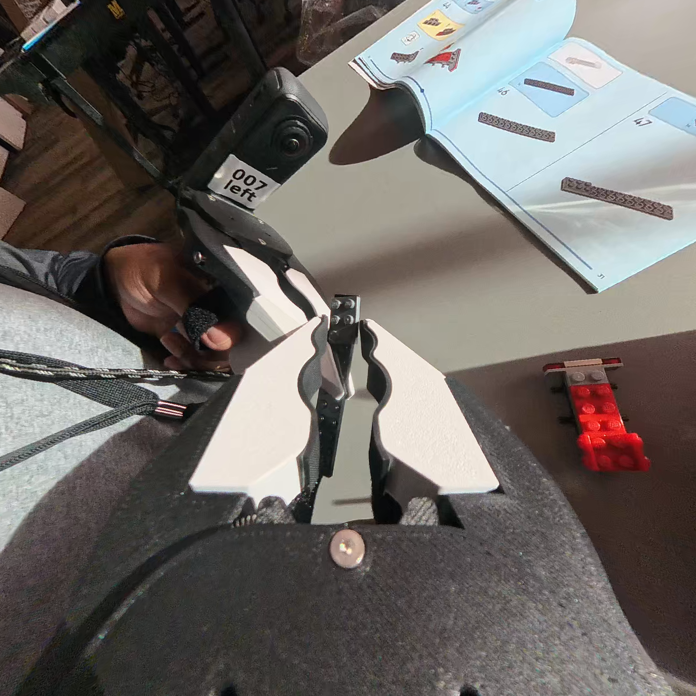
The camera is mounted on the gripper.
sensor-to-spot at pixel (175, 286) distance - 17.8 centimetres
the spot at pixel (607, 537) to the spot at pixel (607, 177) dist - 21.2 centimetres
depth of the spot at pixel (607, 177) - 19.0 centimetres
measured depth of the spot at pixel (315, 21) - 74.7 centimetres
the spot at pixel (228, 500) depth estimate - 6.1 centimetres
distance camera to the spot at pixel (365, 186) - 26.6 centimetres
